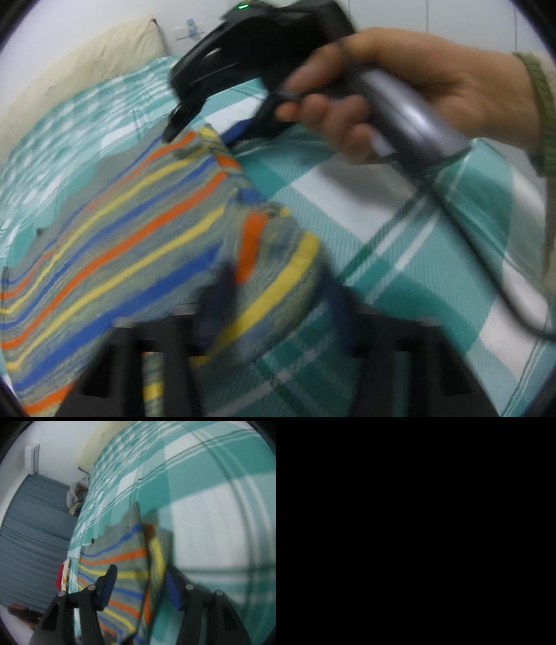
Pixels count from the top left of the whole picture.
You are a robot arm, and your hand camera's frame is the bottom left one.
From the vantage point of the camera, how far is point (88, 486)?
6.274ft

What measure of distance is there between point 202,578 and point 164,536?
53mm

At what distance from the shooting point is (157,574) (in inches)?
3.78

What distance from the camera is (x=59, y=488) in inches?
67.62

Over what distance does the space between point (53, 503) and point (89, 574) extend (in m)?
2.349

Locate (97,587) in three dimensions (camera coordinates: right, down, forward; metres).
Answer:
(-0.033, 0.038, 0.073)

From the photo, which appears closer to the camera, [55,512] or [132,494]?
[132,494]

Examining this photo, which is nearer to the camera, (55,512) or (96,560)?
(96,560)

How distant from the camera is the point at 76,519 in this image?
188.7 centimetres

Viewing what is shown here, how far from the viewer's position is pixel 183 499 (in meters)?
0.094

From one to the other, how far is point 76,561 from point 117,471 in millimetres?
518

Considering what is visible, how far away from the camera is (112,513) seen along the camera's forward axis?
22.9 cm

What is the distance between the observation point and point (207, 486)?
73mm

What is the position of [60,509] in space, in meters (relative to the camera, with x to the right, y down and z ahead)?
(-1.640, -0.608, 1.685)

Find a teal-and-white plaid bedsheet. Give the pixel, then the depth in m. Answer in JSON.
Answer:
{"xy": [207, 524], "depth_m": 0.071}

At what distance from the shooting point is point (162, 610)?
3.35 inches

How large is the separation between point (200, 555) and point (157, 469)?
0.150 meters

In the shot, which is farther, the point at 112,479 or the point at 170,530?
the point at 112,479
